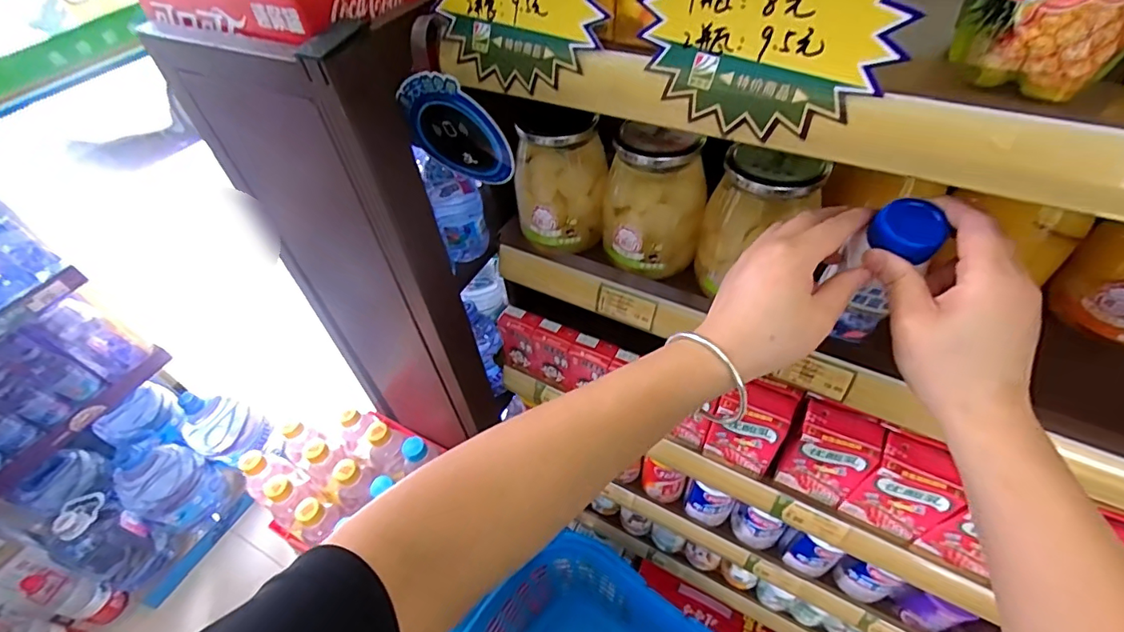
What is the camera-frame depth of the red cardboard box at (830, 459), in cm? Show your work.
Edge pixels: (852, 410), (812, 498)
True span parallel to the image plane ≈ 9.6 cm
Apparent span = √((852 - 812)² + (498 - 410)²) = 97 px
Focal length ≈ 500 px
Distance from the camera = focal length · true span / apparent span = 500 · 9.6 / 97 = 49.5 cm
